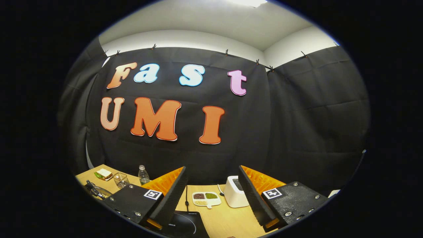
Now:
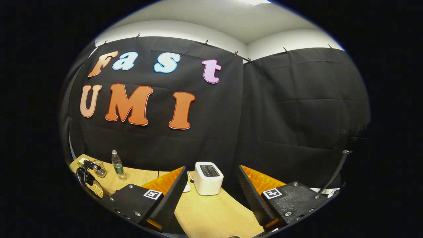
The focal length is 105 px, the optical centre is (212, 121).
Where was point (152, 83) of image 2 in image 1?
[179, 97]
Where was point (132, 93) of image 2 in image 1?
[159, 107]
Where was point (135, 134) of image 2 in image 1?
[164, 149]
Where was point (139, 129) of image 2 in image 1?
[168, 144]
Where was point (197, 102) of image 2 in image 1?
[227, 115]
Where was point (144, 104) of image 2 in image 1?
[173, 120]
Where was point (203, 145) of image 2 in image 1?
[235, 159]
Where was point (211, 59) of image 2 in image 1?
[236, 70]
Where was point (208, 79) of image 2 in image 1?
[235, 91]
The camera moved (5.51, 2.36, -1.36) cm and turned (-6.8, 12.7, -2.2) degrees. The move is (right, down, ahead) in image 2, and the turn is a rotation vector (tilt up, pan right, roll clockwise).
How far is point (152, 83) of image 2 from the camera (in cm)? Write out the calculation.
Match in image 1: (179, 97)
Lens distortion: too large to triangulate
Depth ≈ 56.8 cm
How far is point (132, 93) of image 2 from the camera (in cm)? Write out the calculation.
Match in image 1: (159, 107)
Lens distortion: too large to triangulate
Depth ≈ 50.7 cm
